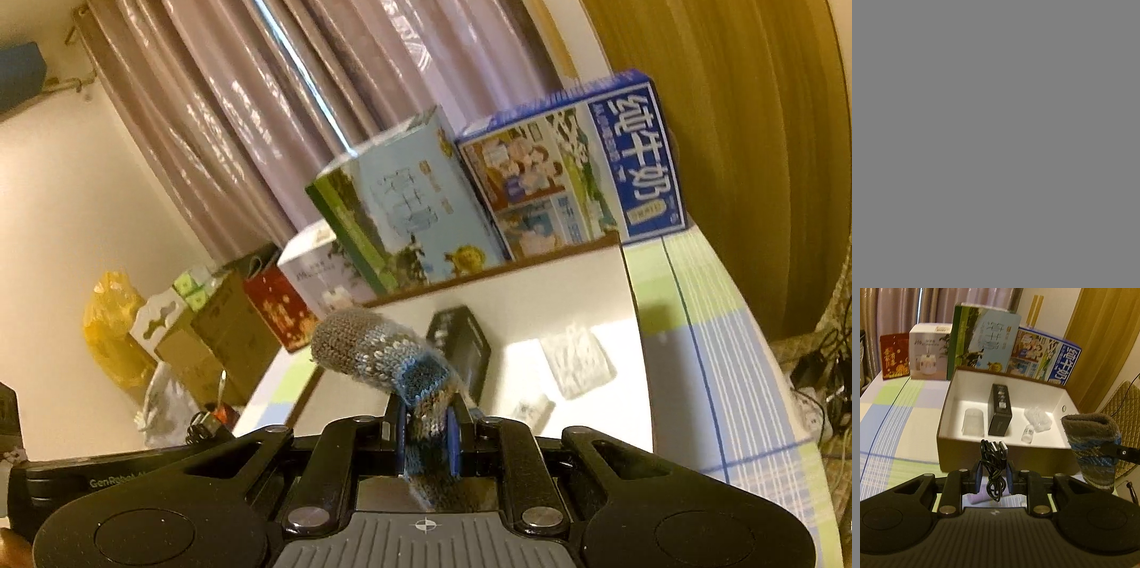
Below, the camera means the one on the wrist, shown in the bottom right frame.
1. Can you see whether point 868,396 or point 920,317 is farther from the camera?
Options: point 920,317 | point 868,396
point 920,317
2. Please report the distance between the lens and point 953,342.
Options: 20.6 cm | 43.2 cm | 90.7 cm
43.2 cm
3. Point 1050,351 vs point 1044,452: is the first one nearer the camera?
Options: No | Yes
No
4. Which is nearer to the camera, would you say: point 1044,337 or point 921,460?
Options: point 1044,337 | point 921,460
point 921,460
